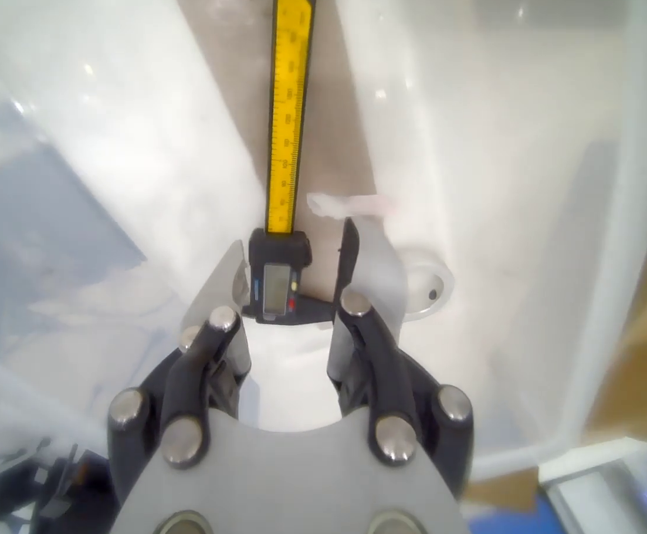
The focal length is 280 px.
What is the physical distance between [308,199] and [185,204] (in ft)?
0.226

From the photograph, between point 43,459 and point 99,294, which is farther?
point 43,459

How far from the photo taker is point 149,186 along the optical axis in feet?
0.458

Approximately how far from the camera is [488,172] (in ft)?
0.512

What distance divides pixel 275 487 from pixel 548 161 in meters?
0.194

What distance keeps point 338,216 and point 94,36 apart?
14.0 cm

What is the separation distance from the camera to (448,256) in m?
0.189

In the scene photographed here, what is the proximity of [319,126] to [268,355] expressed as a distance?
182 millimetres

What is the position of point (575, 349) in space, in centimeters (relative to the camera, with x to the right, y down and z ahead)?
(22.8, 7.5, 26.7)

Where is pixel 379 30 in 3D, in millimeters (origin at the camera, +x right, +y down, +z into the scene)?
(23, -98, 110)

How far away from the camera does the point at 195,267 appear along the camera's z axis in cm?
17.5

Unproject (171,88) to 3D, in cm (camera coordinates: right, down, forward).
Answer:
(-6.8, -8.0, 11.3)

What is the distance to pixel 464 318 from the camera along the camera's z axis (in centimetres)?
22.9

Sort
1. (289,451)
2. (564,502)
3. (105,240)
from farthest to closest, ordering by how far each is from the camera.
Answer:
1. (564,502)
2. (105,240)
3. (289,451)

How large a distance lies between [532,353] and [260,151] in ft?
0.944

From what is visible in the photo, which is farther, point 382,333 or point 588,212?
point 588,212

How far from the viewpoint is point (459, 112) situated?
0.134 metres

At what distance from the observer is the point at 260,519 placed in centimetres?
4.9

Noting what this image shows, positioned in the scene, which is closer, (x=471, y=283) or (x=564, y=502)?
(x=471, y=283)

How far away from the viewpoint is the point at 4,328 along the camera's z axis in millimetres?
88

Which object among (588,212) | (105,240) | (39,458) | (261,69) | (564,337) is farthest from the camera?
(39,458)

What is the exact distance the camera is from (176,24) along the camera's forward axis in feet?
0.327

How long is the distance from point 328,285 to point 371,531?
0.486 ft
